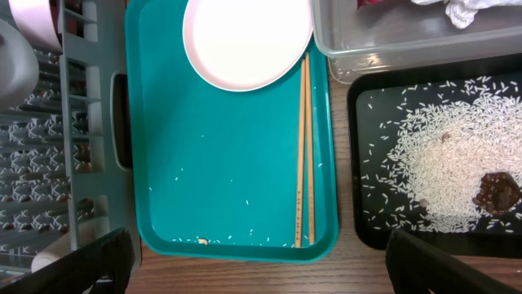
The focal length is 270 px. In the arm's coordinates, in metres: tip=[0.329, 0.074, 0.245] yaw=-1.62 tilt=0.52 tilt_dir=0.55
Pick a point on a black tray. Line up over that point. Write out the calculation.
Black tray: at (499, 244)
Going straight down, the gripper lands at: (320, 172)
Gap right in the image ≈ 0.179 m
Gap up in the image ≈ -0.066 m
Image right, in the arm's axes = (cos(yaw), sin(yaw)) = (cos(-1.62), sin(-1.62)) = (-0.049, -0.999)
Image up, in the arm's axes = (-sin(yaw), cos(yaw)) = (0.999, -0.049)
Move = gap right × image right + gap up × image up = 0.179 × (-0.049, -0.999) + (-0.066) × (0.999, -0.049) = (-0.075, -0.176) m
New position = tip + move = (0.329, 0.074) + (-0.075, -0.176) = (0.254, -0.102) m
Length of the move = √((-0.075)² + (-0.176)²) = 0.191 m
Already lined up (within 0.02 m)? 0.191 ≥ 0.02, so no
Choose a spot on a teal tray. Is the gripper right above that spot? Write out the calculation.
Teal tray: at (214, 135)
Going straight down, the gripper lands at: (320, 172)
Gap right in the image ≈ -0.150 m
Gap up in the image ≈ 0.048 m
Image right, in the arm's axes = (cos(yaw), sin(yaw)) = (cos(-1.62), sin(-1.62)) = (-0.049, -0.999)
Image up, in the arm's axes = (-sin(yaw), cos(yaw)) = (0.999, -0.049)
Move = gap right × image right + gap up × image up = -0.150 × (-0.049, -0.999) + 0.048 × (0.999, -0.049) = (0.055, 0.147) m
New position = tip + move = (0.329, 0.074) + (0.055, 0.147) = (0.384, 0.221) m
Length of the move = √(0.055² + 0.147²) = 0.157 m
Lined up (within 0.02 m)? 0.157 ≥ 0.02, so no
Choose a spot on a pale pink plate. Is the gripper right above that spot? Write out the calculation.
Pale pink plate: at (247, 36)
Going straight down, the gripper lands at: (320, 172)
Gap right in the image ≈ -0.099 m
Gap up in the image ≈ 0.182 m
Image right, in the arm's axes = (cos(yaw), sin(yaw)) = (cos(-1.62), sin(-1.62)) = (-0.049, -0.999)
Image up, in the arm's axes = (-sin(yaw), cos(yaw)) = (0.999, -0.049)
Move = gap right × image right + gap up × image up = -0.099 × (-0.049, -0.999) + 0.182 × (0.999, -0.049) = (0.187, 0.090) m
New position = tip + move = (0.329, 0.074) + (0.187, 0.090) = (0.516, 0.164) m
Length of the move = √(0.187² + 0.090²) = 0.208 m
Lined up (within 0.02 m)? 0.208 ≥ 0.02, so no
